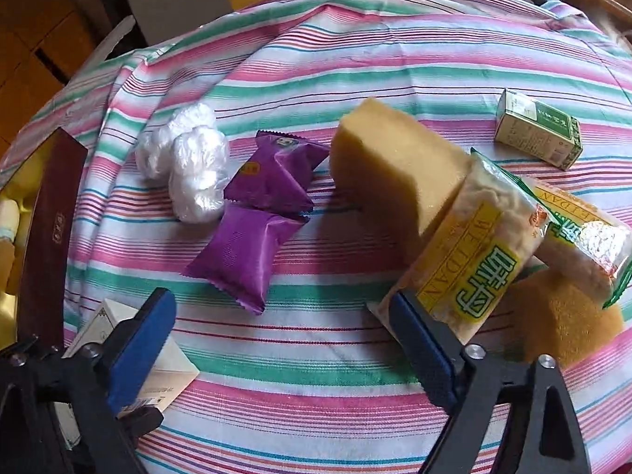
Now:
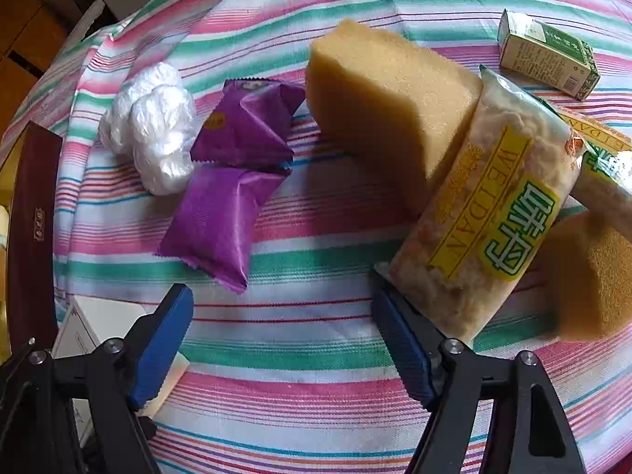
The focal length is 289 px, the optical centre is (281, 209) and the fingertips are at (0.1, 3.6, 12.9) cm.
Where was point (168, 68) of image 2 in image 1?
[206, 109]
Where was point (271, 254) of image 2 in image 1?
[285, 285]
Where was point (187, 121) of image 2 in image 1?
[221, 162]
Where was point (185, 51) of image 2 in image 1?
[221, 93]
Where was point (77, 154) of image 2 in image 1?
[105, 170]
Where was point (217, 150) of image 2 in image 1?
[248, 193]
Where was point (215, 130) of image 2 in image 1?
[249, 176]
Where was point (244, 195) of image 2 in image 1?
[269, 235]
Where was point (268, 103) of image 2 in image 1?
[296, 159]
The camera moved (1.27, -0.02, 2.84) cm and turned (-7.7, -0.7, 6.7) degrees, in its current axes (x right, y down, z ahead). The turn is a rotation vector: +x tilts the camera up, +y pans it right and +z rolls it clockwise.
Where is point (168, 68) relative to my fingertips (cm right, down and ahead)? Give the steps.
Match in image 1: (206, 109)
Lens distortion: too large to triangulate
Depth by eye ≈ 17.5 cm
Right of the camera ≈ -8.0 cm
Down from the camera ≈ -10.0 cm
Offset = (right, down, depth) - fingertips = (-8.0, -10.0, 17.5) - (0.1, 3.6, 12.9) = (-8.1, -13.6, 4.6) cm
Would closing now pinch that exact spot? no
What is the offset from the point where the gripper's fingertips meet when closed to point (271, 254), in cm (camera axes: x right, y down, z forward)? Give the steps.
Match in image 1: (285, 285)
Lens distortion: small
With the camera's turn undone = (285, 285) rotated by (7.7, 0.7, -6.7) degrees = (295, 244)
Shift in x = 295 - 271 = 24 px
Pixels from centre = 295 - 281 = 14 px
Depth = (focal length × move right - pixels from centre × move ahead) / shift = (289 × 1.27 - 14 × 2.84) / 24 = (367.03 - 39.76) / 24 = 327.27 / 24 = 13.6 cm
Right of the camera = (x - centre x) × depth / focal length = (271 - 281) × 13.6 / 289 = -0.5 cm
Down from the camera = (y - centre y) × depth / focal length = (254 - 209) × 13.6 / 289 = 2.1 cm
Offset = (right, down, depth) - fingertips = (-0.5, 2.1, 13.6) - (0.1, 3.6, 12.9) = (-0.6, -1.5, 0.7) cm
Would closing now pinch that exact spot? maybe
